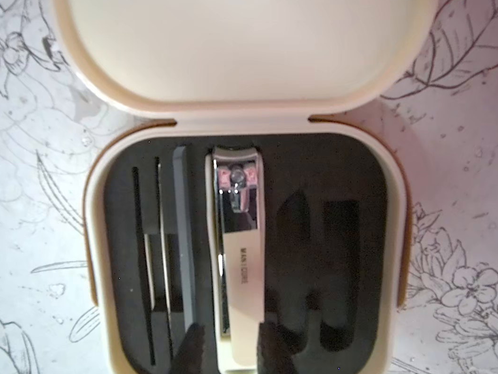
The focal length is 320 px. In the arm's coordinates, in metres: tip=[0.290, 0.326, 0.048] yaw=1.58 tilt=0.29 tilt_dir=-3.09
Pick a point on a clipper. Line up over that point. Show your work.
Clipper: at (234, 246)
Where the gripper would land: (234, 302)
Error right in the picture ≈ -0.001 m
Error up in the picture ≈ 0.021 m
Picture right, in the arm's axes = (cos(yaw), sin(yaw)) = (cos(1.58), sin(1.58)) = (-0.009, 1.000)
Picture up, in the arm's axes = (-sin(yaw), cos(yaw)) = (-1.000, -0.009)
Move = error right × picture right + error up × picture up = -0.001 × (-0.009, 1.000) + 0.021 × (-1.000, -0.009) = (-0.021, -0.001) m
Goal = tip + move = (0.290, 0.326) + (-0.021, -0.001) = (0.269, 0.325) m
Length of the move = √((-0.021)² + (-0.001)²) = 0.021 m
Lined up before moving (within 0.02 m)? 0.021 ≥ 0.02, so no
